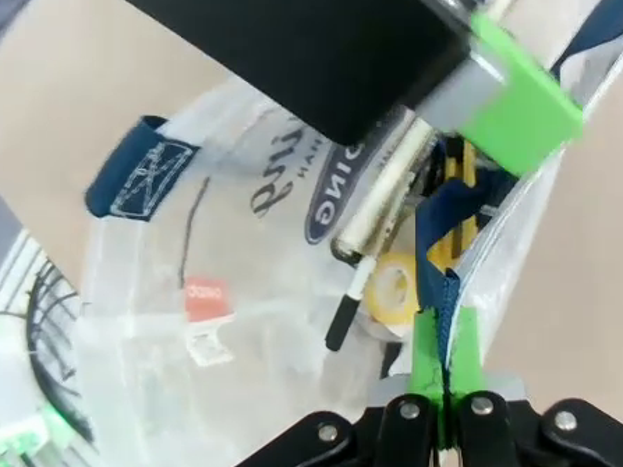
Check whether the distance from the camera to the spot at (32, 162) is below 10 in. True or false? False
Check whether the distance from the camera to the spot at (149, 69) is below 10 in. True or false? False
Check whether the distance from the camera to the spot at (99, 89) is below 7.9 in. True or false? False
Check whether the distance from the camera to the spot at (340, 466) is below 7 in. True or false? True
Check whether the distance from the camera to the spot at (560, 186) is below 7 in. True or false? False
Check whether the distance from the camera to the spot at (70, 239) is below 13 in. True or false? False
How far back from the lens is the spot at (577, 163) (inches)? 14.6 in
